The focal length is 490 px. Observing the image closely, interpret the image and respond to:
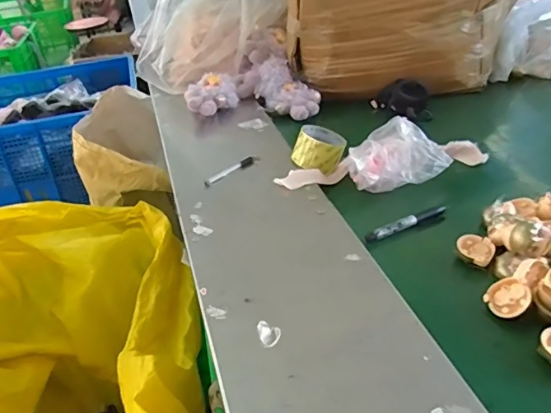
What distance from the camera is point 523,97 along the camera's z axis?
3.930 feet

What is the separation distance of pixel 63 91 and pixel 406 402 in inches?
78.82

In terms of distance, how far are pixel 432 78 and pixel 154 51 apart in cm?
67.8

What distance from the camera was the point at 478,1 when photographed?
42.34 inches

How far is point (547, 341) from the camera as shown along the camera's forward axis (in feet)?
1.811

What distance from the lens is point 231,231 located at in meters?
0.753

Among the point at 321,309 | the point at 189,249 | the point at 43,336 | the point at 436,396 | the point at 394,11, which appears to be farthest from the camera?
the point at 394,11

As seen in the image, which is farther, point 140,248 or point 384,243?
point 140,248

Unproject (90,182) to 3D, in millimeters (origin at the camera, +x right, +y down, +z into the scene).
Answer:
(-456, -60, 1177)

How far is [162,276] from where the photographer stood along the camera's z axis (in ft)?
2.936

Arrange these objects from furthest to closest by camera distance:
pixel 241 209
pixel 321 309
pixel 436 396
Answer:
pixel 241 209 → pixel 321 309 → pixel 436 396

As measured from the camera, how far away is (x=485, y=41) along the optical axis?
1.116 m

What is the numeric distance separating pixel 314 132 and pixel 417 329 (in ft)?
1.505

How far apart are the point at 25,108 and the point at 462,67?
5.251 ft

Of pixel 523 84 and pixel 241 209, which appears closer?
pixel 241 209

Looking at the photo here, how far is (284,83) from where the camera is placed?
1147 mm

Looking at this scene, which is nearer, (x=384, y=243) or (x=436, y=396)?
(x=436, y=396)

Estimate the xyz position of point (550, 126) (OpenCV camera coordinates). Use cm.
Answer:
(61.7, -18.1, 115.5)

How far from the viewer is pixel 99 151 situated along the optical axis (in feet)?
3.795

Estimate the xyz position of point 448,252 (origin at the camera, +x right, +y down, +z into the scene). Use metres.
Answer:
(0.248, 0.066, 0.728)

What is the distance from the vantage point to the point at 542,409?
1.658 feet

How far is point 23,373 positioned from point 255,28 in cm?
90.6

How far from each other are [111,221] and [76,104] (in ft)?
3.402
